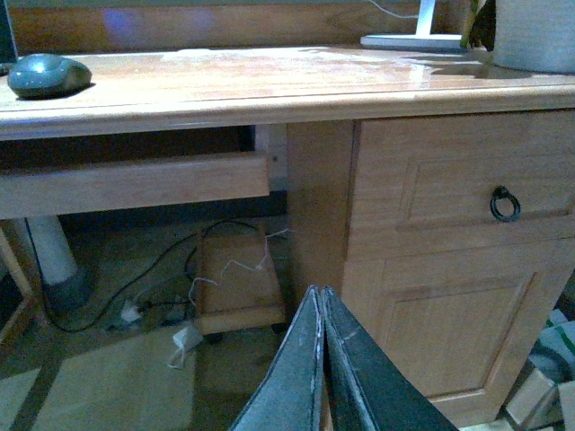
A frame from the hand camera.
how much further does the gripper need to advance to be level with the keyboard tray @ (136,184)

10.3 in

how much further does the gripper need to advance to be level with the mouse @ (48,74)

11.9 in

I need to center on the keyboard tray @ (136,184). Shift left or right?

Left

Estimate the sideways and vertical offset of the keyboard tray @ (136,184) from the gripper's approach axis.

Left by 6.5 in, then down by 3.3 in

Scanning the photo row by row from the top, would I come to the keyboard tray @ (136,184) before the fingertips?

Yes

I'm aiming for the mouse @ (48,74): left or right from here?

Left

